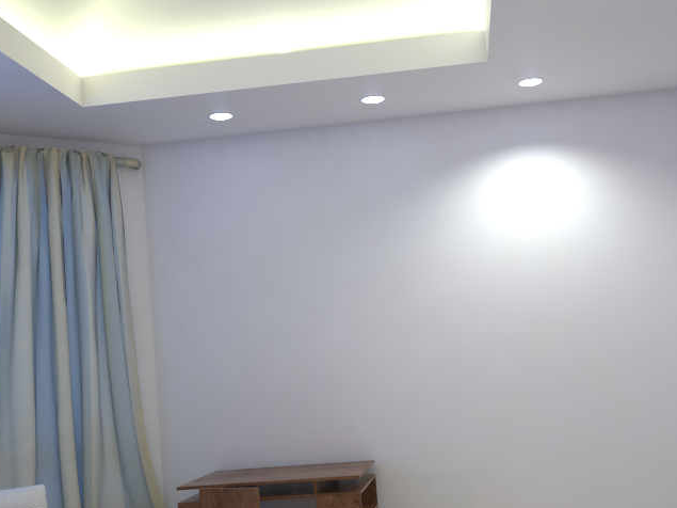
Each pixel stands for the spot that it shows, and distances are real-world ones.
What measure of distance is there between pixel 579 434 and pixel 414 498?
970 millimetres

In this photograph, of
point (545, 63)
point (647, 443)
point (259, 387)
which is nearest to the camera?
point (545, 63)

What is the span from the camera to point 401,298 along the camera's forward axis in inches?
208

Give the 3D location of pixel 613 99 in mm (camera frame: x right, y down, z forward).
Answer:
(1516, -845, 5243)

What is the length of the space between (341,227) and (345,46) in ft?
3.70

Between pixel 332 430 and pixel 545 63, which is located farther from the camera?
pixel 332 430

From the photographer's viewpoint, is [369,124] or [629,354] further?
[369,124]

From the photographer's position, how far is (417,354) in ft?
17.1

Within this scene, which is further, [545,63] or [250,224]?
[250,224]

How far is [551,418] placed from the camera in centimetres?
508

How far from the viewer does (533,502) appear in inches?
199

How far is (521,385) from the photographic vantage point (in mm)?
5125

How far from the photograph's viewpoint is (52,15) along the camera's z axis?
4426 mm

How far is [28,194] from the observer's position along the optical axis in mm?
5039

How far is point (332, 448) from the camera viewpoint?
5228 mm

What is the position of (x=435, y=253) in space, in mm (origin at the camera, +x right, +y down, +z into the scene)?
(543, -1, 5277)

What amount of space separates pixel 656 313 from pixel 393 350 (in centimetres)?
144

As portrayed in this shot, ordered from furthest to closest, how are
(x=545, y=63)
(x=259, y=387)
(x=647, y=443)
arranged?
(x=259, y=387) > (x=647, y=443) > (x=545, y=63)

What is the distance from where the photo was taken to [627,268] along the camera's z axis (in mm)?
5125

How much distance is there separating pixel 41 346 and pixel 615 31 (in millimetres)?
3247

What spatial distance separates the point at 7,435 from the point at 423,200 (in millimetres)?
2544

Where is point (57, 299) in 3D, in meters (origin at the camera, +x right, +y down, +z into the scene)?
(-1.48, 0.24, 5.01)

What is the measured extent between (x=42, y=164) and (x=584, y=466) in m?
3.34
